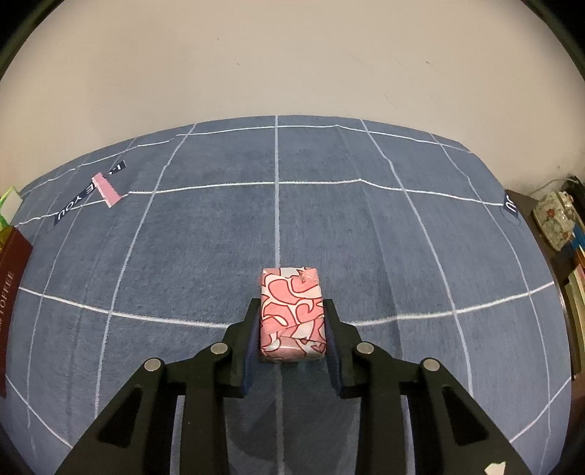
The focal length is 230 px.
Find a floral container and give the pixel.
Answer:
(554, 219)

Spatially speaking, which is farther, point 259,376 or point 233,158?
point 233,158

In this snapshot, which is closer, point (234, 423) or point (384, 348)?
point (234, 423)

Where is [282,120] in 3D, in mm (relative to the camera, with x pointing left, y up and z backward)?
(13, 178, -277)

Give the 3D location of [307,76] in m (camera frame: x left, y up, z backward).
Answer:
(-0.022, 0.233, -0.240)

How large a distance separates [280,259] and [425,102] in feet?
1.089

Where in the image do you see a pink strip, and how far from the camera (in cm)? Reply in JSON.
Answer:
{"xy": [106, 190], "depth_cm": 20.2}

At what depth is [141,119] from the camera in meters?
0.265

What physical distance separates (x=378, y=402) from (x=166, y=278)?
0.145 meters

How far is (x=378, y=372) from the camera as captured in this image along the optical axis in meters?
0.063

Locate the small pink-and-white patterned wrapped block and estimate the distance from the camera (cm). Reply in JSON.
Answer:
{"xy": [291, 311], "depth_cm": 10.6}

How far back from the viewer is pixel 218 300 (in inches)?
5.20

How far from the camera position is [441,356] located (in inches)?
4.23

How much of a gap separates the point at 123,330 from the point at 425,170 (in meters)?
0.325

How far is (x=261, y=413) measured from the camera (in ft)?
0.309

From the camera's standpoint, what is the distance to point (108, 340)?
0.109 m

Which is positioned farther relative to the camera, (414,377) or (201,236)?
(201,236)

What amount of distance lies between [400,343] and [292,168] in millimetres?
175

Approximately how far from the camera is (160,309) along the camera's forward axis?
0.413 feet

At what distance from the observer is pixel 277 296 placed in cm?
11.0

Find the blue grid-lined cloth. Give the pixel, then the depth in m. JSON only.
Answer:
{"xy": [219, 238], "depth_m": 0.159}
